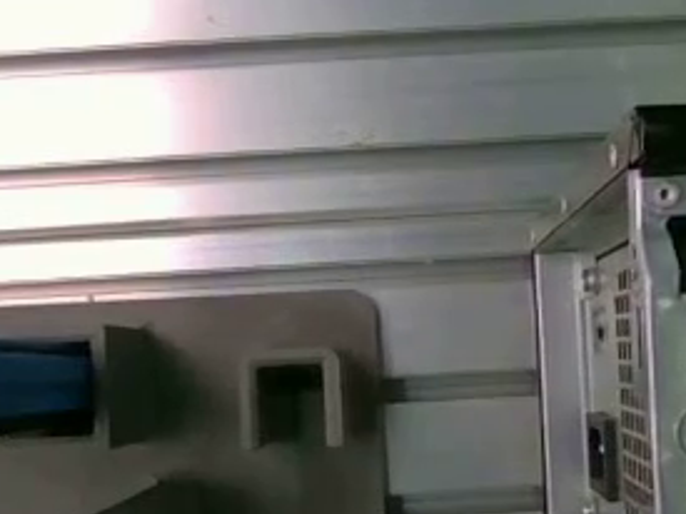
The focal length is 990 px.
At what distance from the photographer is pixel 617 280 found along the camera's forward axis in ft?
0.867

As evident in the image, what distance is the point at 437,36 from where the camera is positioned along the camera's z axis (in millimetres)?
346

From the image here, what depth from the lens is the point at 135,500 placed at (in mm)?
293

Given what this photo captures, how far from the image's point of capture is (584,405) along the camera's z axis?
1.027 feet

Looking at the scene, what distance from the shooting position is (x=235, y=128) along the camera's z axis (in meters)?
0.349

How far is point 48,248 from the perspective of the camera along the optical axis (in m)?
0.351

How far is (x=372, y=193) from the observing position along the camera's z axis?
1.127ft

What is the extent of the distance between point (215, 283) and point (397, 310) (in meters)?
0.063

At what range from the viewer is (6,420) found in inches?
9.68

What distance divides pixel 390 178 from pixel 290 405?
0.085 meters

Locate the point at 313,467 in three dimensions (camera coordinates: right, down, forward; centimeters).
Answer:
(-1.0, 7.1, 33.1)

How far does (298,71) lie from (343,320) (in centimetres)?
8.8

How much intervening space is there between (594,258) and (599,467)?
6.4 cm

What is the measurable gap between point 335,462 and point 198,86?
13.8 cm

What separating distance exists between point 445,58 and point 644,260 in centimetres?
19.1

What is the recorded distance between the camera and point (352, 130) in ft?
1.135

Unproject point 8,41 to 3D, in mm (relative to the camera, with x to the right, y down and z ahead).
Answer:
(-115, -74, 359)

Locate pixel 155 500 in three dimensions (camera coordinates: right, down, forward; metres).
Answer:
(-0.056, 0.073, 0.300)
